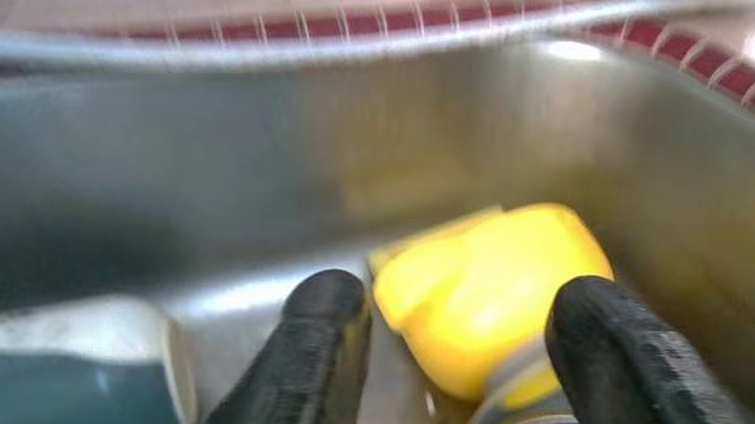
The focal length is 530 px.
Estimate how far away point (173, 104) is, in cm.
23.1
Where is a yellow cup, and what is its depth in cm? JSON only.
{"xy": [484, 282], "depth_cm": 21.5}
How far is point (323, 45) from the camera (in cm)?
23.9
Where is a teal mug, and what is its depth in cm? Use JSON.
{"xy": [79, 394], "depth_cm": 20.1}
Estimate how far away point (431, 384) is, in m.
0.27
